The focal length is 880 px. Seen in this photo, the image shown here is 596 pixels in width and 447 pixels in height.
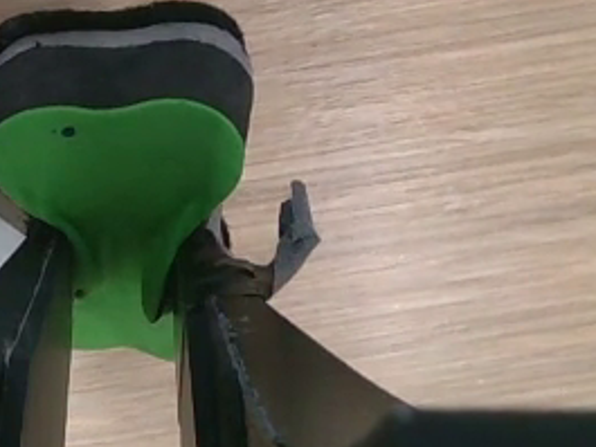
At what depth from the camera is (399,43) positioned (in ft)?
0.73

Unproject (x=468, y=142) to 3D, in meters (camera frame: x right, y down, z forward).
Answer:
(0.042, -0.021, 0.230)

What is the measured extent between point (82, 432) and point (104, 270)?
0.11 meters

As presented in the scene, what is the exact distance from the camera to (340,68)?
221mm

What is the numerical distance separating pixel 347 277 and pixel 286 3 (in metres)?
0.07

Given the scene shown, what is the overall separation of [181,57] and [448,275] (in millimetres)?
137

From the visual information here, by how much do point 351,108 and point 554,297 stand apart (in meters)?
0.07

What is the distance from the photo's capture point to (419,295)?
23.6 centimetres

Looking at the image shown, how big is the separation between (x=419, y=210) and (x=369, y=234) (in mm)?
14

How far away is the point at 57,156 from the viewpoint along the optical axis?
0.377 ft

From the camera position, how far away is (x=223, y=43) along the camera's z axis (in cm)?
11.9

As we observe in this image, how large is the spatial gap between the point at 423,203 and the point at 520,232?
2.6cm

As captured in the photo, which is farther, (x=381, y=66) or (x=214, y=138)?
(x=381, y=66)

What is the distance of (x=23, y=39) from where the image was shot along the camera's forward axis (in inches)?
4.53

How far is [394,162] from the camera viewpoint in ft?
0.75

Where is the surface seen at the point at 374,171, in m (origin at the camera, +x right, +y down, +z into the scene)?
(0.018, -0.013, 0.227)

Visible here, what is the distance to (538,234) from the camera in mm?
238

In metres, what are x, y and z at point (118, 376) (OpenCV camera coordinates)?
(-0.047, 0.039, 0.227)

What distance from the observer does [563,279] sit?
0.24 m
